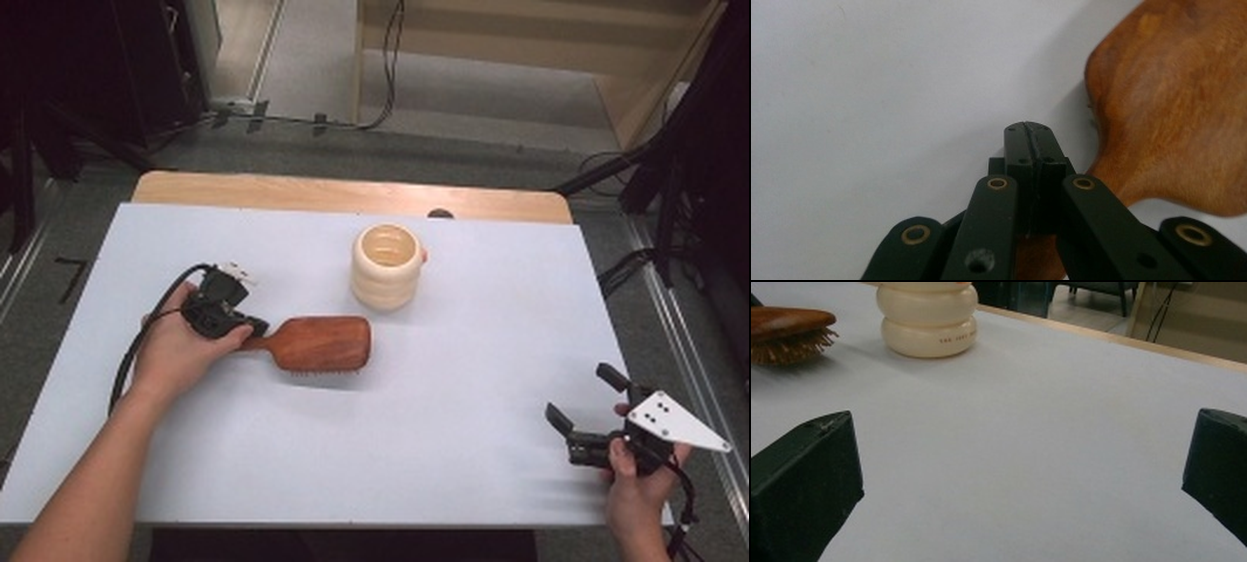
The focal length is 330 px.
### Is the distance from the camera to the spot at 880,410 greater than the distance to the cup at 926,298?
no

### Depth to the spot at 925,394, please.
284 millimetres

### Which object has the greater depth, the spot at 853,306 or the spot at 1235,353?
the spot at 1235,353

